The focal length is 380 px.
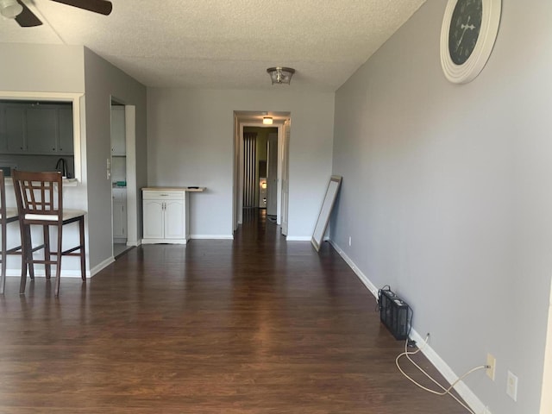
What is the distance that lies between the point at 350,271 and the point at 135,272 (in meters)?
2.50

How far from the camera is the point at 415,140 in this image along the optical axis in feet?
9.11

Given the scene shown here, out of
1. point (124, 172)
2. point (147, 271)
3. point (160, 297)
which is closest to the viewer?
point (160, 297)

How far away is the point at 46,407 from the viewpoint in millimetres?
1918

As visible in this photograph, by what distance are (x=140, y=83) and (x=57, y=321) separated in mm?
3834

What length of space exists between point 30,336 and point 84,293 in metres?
0.89

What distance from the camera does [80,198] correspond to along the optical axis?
3988 mm

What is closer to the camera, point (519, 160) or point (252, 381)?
point (519, 160)

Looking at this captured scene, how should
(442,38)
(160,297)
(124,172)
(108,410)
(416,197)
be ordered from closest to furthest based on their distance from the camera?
(108,410) → (442,38) → (416,197) → (160,297) → (124,172)

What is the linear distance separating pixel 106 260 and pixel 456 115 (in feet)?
13.2

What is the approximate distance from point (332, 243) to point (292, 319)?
3.03m

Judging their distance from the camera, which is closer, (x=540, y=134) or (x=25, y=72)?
(x=540, y=134)

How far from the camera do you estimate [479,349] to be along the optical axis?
1.91 m

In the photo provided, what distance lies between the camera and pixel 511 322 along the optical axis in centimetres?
168

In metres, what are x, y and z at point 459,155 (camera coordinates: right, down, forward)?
(1.04, -0.29, 2.13)

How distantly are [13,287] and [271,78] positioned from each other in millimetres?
3776

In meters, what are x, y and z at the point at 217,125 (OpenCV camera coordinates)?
(-0.94, -1.32, 6.08)

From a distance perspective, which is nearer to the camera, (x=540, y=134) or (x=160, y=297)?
(x=540, y=134)

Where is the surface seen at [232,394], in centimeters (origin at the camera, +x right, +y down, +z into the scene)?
(-24, 103, 205)

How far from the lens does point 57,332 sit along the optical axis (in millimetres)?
2740

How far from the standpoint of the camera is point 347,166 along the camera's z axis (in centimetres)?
512

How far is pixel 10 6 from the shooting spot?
2.62 m

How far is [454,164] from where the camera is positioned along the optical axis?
86.0 inches
